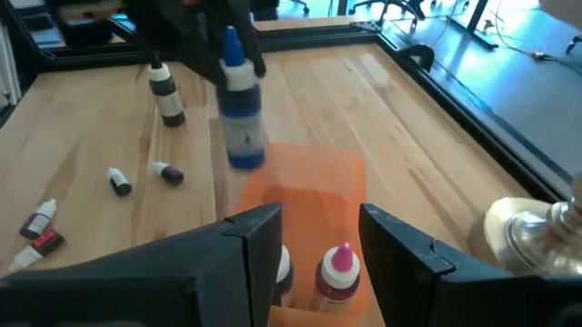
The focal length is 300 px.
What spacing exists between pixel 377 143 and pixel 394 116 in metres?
0.080

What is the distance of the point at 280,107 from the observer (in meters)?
0.507

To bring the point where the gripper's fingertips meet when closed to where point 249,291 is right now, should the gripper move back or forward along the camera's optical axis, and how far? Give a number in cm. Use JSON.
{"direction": "back", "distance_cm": 4.7}

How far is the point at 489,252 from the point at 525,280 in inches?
12.57

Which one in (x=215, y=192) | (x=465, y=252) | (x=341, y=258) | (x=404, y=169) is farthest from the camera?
(x=404, y=169)

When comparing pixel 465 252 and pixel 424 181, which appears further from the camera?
pixel 424 181

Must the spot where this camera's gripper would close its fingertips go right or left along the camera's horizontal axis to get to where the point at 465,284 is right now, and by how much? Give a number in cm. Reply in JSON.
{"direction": "right", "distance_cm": 1.8}

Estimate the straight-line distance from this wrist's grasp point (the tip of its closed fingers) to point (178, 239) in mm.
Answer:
59

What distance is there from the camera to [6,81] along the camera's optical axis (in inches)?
19.52

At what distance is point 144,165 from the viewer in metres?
0.402

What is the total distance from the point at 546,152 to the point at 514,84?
0.749 meters

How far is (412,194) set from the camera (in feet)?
1.248

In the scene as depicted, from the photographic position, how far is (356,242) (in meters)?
0.329

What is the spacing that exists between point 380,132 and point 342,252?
309 mm

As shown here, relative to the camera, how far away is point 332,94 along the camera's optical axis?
0.539 meters

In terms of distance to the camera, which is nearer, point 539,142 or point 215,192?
point 215,192

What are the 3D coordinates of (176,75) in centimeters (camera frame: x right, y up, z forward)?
(-23.5, 17.2, 56.9)

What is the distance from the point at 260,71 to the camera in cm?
22.7

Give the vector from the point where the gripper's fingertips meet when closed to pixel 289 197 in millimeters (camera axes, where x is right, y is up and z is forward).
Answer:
(-20, -23, 259)

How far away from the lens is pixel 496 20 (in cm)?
288.0

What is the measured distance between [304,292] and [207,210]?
150mm

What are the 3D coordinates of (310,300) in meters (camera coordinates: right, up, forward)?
(0.012, -0.130, 0.281)

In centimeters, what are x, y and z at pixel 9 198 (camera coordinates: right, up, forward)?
(-35.2, -4.2, 35.6)

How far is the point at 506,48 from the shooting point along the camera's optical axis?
257.4 centimetres

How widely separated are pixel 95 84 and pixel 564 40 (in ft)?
12.011

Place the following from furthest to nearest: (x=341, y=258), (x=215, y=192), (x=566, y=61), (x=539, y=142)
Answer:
(x=566, y=61) → (x=539, y=142) → (x=215, y=192) → (x=341, y=258)

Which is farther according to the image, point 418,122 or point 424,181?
point 418,122
